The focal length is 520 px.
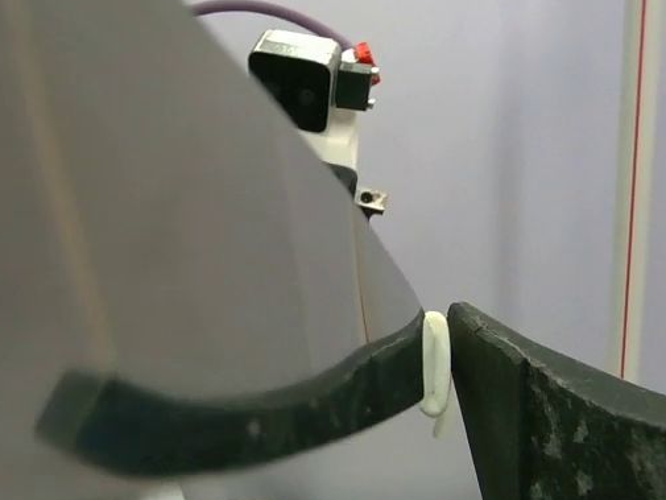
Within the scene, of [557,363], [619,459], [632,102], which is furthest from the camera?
[632,102]

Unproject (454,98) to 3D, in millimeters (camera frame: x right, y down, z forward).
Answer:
(159, -199, 683)

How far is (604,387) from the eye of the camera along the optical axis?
8.1 centimetres

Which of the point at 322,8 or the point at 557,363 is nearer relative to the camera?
the point at 557,363

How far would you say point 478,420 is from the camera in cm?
11.3

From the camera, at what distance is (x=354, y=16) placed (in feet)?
2.21

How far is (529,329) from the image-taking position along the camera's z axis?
748 millimetres

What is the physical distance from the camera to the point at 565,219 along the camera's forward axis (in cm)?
70.7

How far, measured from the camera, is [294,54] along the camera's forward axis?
0.785ft

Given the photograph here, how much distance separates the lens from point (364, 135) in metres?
0.71

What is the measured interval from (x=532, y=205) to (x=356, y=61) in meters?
0.52

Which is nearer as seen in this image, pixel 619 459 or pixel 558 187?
pixel 619 459

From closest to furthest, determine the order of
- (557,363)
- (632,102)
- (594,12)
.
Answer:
(557,363), (632,102), (594,12)

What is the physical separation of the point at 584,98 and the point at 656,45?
11.35 inches

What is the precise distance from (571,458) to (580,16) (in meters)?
0.70

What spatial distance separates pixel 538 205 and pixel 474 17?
25.8 cm

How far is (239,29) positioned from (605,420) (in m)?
0.73

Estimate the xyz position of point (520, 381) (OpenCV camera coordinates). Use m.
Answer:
(0.034, 0.024, 0.095)

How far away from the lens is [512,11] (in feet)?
2.14

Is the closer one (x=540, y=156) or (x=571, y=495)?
(x=571, y=495)

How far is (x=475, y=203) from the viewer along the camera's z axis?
0.71 m

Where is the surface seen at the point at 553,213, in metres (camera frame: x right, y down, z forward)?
(0.297, -0.050, 0.707)
